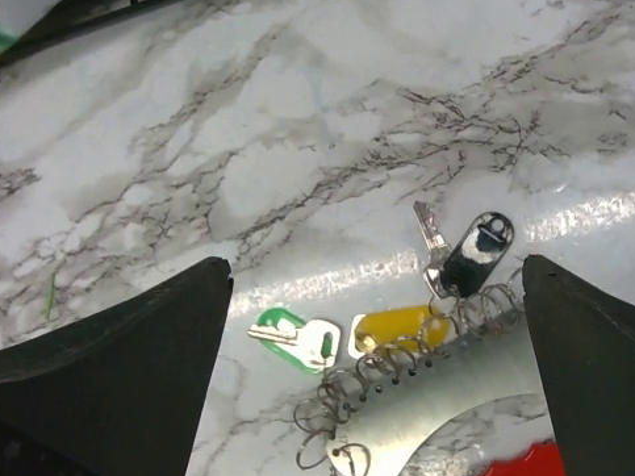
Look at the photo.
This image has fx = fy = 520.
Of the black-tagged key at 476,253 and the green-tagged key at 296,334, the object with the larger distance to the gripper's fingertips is the green-tagged key.
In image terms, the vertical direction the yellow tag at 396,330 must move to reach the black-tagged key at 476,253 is up.
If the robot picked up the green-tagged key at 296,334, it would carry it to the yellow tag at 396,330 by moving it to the right in the frame.
